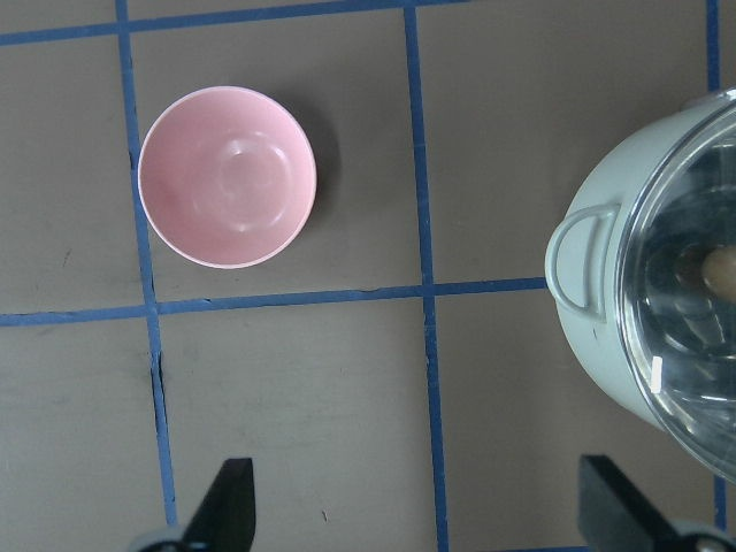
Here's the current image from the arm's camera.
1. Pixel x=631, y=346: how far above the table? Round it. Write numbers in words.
Five inches.
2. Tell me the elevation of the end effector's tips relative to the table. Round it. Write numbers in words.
Twelve inches.
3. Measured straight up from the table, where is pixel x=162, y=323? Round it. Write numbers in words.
Zero inches.
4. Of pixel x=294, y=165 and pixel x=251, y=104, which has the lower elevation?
Pixel x=294, y=165.
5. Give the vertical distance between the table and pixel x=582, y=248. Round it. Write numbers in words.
Four inches.
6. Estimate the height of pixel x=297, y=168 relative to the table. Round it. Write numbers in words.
One inch.
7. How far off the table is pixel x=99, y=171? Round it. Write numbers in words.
Zero inches.
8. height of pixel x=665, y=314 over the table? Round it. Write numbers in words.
Two inches.
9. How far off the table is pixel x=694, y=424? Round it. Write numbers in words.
Five inches.
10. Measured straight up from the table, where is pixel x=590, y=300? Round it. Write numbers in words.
Four inches.
